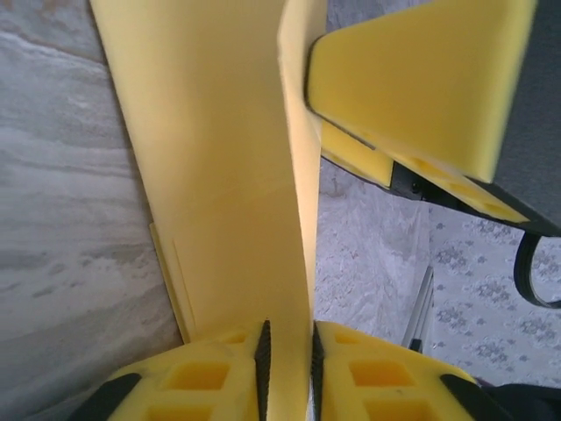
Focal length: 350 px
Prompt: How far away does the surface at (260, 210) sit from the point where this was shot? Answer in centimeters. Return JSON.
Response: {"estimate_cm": 7.5}

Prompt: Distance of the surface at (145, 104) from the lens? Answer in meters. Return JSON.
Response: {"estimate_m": 0.069}

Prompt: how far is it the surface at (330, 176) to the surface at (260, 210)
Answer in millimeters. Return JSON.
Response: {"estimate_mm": 104}

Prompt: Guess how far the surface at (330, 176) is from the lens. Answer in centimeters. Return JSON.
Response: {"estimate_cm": 17.4}

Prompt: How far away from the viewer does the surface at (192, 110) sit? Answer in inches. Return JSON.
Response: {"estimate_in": 2.7}

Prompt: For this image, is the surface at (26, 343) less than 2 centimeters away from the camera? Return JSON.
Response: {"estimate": false}

